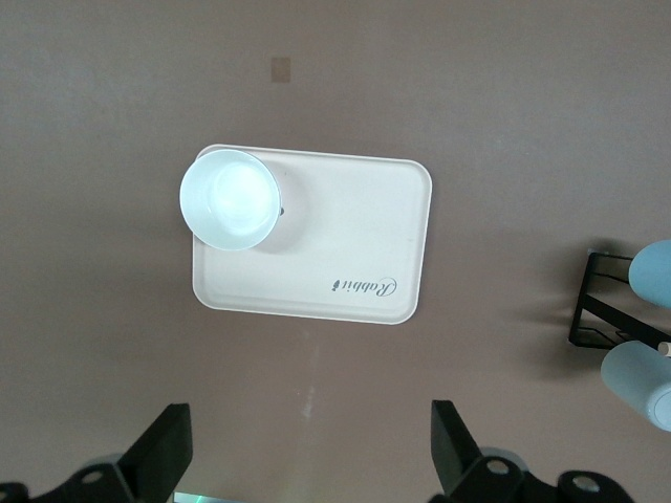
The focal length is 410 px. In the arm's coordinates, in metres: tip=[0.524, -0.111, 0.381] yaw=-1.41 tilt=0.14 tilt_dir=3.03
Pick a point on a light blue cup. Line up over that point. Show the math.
Light blue cup: at (651, 266)
Spot straight below the gripper: (342, 237)
Gap right in the image ≈ 0.339 m
Gap up in the image ≈ -0.017 m
Image right, in the arm's axes = (cos(yaw), sin(yaw)) = (cos(-1.41), sin(-1.41)) = (0.160, -0.987)
Image up, in the arm's axes = (-sin(yaw), cos(yaw)) = (0.987, 0.160)
Move = gap right × image right + gap up × image up = 0.339 × (0.160, -0.987) + (-0.017) × (0.987, 0.160) = (0.037, -0.337) m
Target = tip + move = (0.524, -0.111) + (0.037, -0.337) = (0.561, -0.448) m
Length of the move = √(0.037² + (-0.337)²) = 0.339 m
Lined up before moving (within 0.02 m)? 0.339 ≥ 0.02, so no
